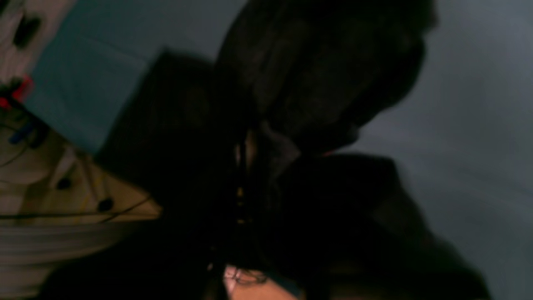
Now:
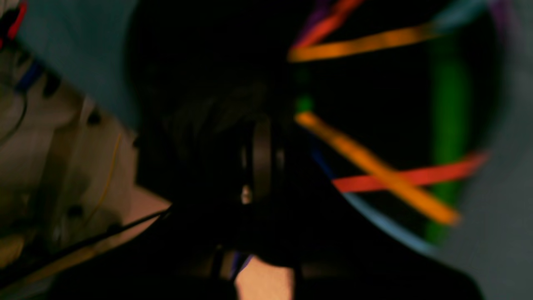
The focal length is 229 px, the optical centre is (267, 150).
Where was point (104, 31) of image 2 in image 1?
[83, 101]
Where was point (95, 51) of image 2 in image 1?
[75, 112]
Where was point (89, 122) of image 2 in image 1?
[58, 186]
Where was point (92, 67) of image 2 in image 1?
[71, 121]
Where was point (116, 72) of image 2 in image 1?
[86, 122]
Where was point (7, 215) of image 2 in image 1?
out of view
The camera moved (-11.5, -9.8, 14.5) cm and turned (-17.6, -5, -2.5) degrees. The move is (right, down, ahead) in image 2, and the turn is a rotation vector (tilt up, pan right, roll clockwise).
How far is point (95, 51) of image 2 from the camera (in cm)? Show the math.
Same point in image 1: (75, 112)
Lens distortion: small
Without the rotation = (75, 112) rotated by (17.6, 5, 2.5) degrees = (92, 30)
Parallax in y = 30 - 51 = -21 px
Pixels from centre = 30 - 150 = -120 px
Depth = (focal length × move down - pixels from centre × move ahead) / parallax = (229 × (-9.8) - (-120) × 14.5) / (-21) = (-2244.2 - (-1740)) / (-21) = -504.2 / (-21) = 24.0 cm
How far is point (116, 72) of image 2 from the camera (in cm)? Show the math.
Same point in image 1: (86, 122)
Lens distortion: small
Without the rotation = (86, 122) rotated by (17.6, 5, 2.5) degrees = (105, 42)
Parallax in y = 42 - 72 = -30 px
Pixels from centre = 42 - 150 = -108 px
Depth = (focal length × move down - pixels from centre × move ahead) / parallax = (229 × (-9.8) - (-108) × 14.5) / (-30) = (-2244.2 - (-1566)) / (-30) = -678.2 / (-30) = 22.6 cm
